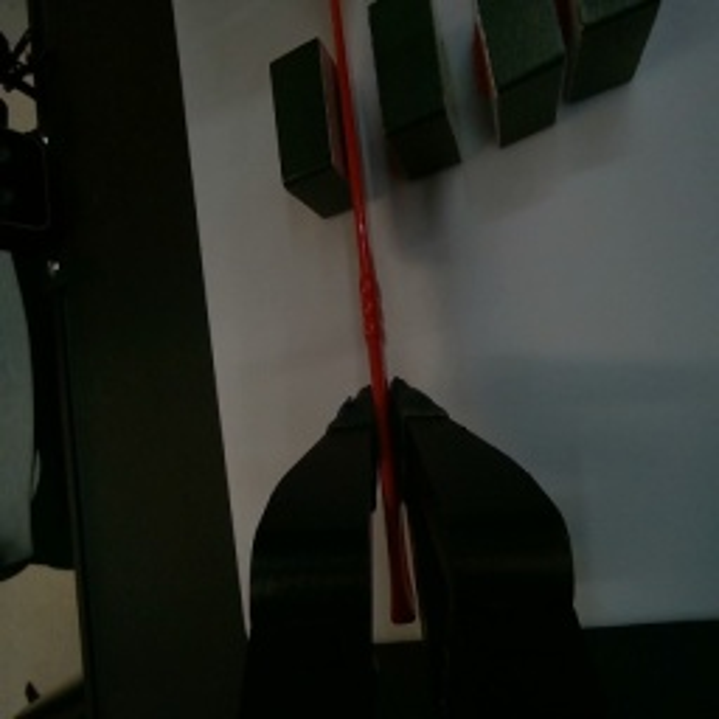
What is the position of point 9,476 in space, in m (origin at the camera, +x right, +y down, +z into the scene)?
(-0.354, 0.088, 0.437)

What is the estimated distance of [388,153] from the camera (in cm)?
17.5

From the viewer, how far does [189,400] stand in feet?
0.687

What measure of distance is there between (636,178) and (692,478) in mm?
75

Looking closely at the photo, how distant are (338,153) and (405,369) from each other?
65mm

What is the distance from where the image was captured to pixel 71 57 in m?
0.243

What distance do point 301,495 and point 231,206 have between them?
0.149m

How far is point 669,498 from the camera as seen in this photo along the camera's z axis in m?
0.140

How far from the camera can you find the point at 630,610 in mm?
144

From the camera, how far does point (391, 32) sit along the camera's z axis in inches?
5.32

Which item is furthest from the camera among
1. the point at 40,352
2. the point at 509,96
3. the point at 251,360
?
the point at 40,352

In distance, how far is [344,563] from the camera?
7.0 centimetres

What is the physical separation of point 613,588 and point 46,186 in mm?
311

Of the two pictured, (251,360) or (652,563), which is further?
(251,360)

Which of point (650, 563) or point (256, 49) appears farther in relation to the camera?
point (256, 49)

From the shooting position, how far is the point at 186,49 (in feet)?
0.698

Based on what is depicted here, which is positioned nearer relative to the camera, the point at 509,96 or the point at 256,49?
the point at 509,96

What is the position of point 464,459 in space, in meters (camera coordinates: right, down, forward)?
(0.021, 0.016, 0.092)

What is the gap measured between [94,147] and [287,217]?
0.128 meters

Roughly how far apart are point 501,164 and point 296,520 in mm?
128

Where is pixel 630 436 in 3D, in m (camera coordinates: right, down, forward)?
(0.089, 0.019, 0.144)

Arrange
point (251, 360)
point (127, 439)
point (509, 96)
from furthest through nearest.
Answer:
point (127, 439) > point (251, 360) > point (509, 96)

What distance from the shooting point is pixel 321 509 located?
0.077m
